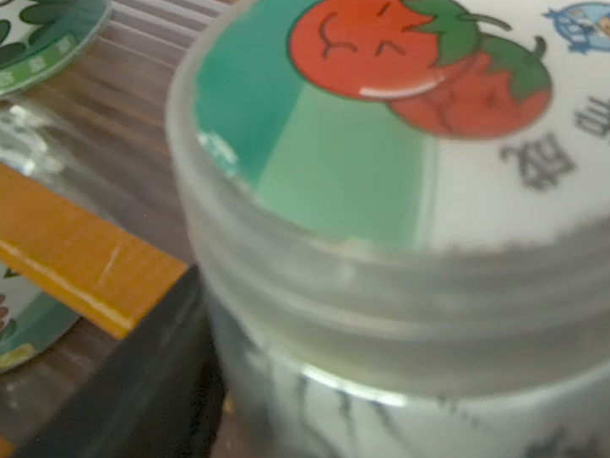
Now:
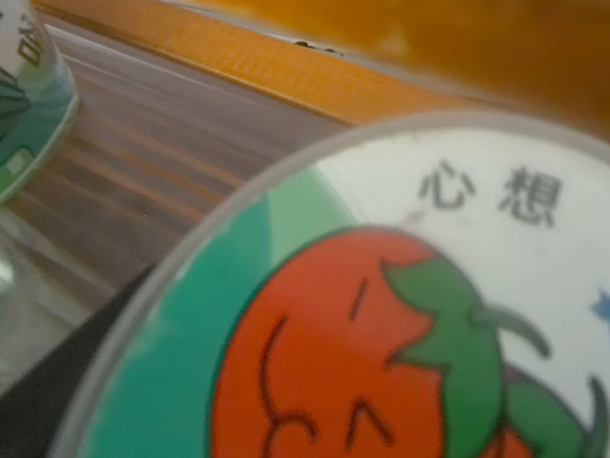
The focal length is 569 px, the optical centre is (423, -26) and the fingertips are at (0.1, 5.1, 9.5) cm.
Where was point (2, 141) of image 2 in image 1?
[56, 23]
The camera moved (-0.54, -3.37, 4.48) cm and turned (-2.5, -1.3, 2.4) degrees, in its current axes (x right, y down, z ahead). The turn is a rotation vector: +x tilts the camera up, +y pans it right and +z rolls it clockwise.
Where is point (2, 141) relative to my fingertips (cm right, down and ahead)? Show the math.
Same point in image 1: (56, 23)
Lens distortion: small
Without the rotation = (56, 23) rotated by (2.5, 1.3, -2.4) degrees = (77, 12)
Disparity in y = 12 - 141 = -129 px
Pixels from centre = 12 - (-26) = 38 px
Depth = (focal length * move down - pixels from centre * move ahead) / disparity = (569 * (-3.37) - 38 * 4.48) / (-129) = (-1917.53 - 170.24) / (-129) = -2087.77 / (-129) = 16.2 cm
Right of the camera ~ -12.1 cm
Down from the camera ~ 4.5 cm
Offset = (right, down, depth) - fingertips = (-12.1, 4.5, 16.2) - (0.1, 5.1, 9.5) = (-12.2, -0.6, 6.7) cm
Between the fingers? no
